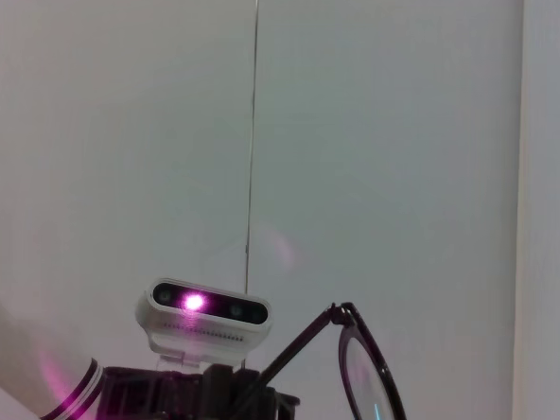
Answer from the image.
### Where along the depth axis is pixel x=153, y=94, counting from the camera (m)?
0.760 metres

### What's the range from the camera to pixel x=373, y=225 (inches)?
30.9 inches

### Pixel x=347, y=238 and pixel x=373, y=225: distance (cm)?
4.0 centimetres

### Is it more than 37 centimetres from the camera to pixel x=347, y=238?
yes

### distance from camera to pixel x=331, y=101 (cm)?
78.4 centimetres

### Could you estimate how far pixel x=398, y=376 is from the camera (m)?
0.780 metres

